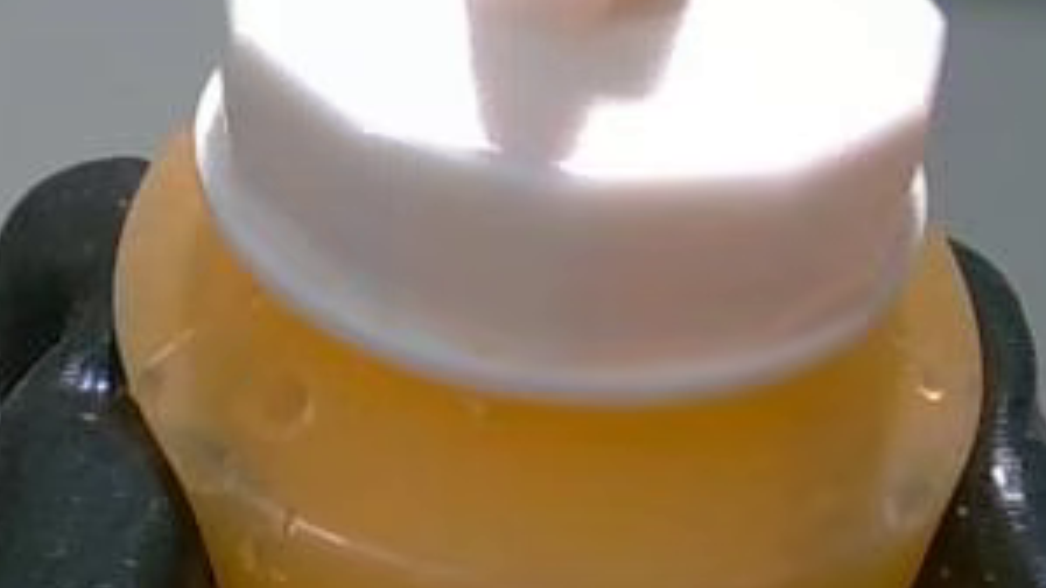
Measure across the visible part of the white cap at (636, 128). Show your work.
Real span ≈ 3.2 cm
Edge pixels: (211, 85), (921, 158)
Apparent span = sqrt((921 - 211)^2 + (158 - 85)^2) = 714 px
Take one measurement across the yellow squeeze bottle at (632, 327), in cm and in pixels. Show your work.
Real span ≈ 4.1 cm
Edge pixels: (135, 382), (959, 292)
Apparent span = sqrt((959 - 135)^2 + (382 - 292)^2) = 829 px
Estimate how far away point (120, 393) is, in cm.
7.0
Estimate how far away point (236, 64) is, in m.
0.06
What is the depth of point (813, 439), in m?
0.07
